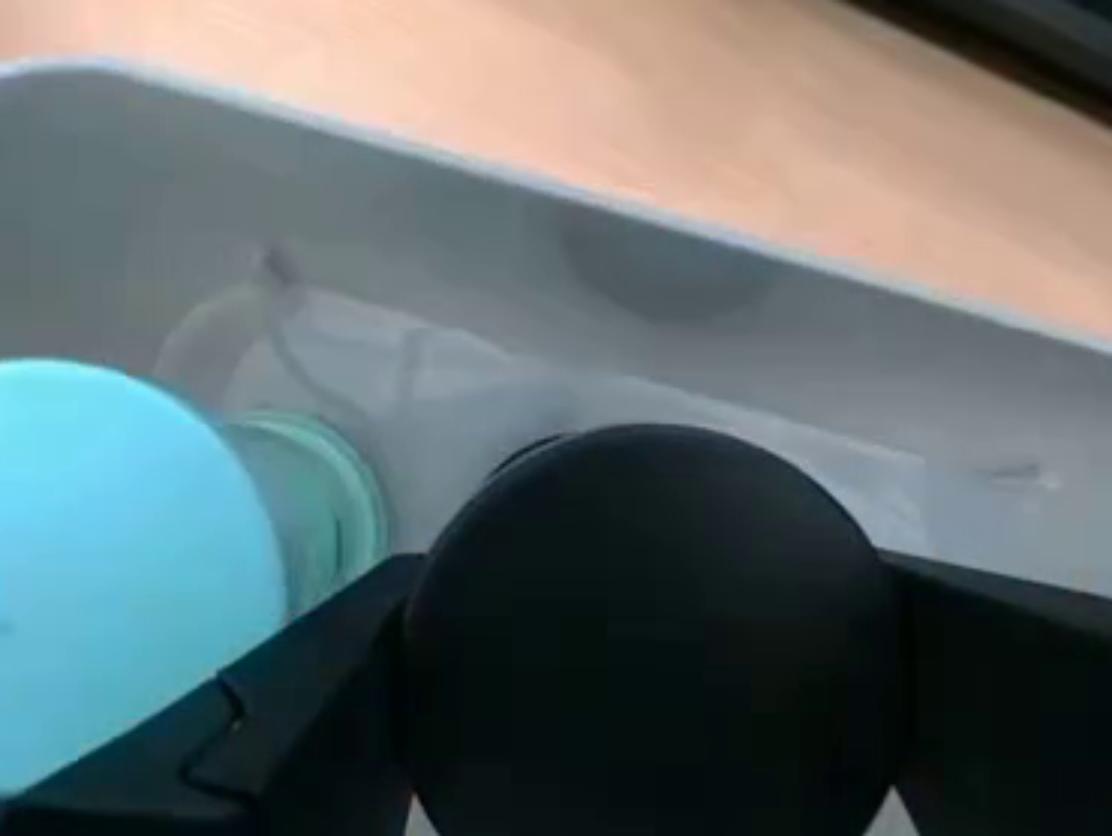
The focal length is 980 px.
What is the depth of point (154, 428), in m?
0.084
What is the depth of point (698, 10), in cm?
19.4
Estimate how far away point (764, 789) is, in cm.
8.6
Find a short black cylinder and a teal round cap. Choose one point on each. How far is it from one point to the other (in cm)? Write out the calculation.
Short black cylinder: pixel (650, 684), depth: about 8.6 cm
Teal round cap: pixel (34, 572), depth: about 8.2 cm
Offset in the image plane: about 5.3 cm
Depth offset = 8.6 - 8.2 = 0.4 cm
Distance = sqrt(offset in the image plane^2 + depth offset^2) = sqrt(5.3^2 + 0.4^2) = 5.3 cm
